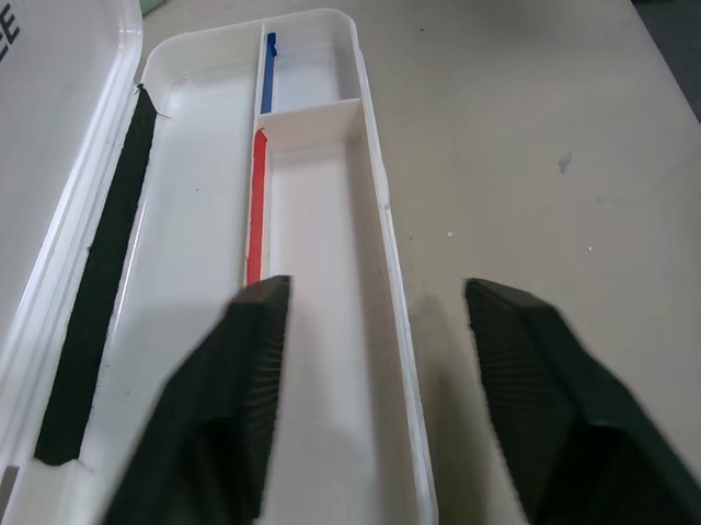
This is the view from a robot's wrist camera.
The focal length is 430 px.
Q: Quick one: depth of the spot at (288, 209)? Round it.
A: 15 centimetres.
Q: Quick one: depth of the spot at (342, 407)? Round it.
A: 11 centimetres.
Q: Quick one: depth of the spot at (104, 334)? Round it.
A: 13 centimetres.
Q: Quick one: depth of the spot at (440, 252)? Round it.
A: 13 centimetres.
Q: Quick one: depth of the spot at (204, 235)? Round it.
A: 15 centimetres.
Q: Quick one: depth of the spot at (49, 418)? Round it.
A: 10 centimetres.
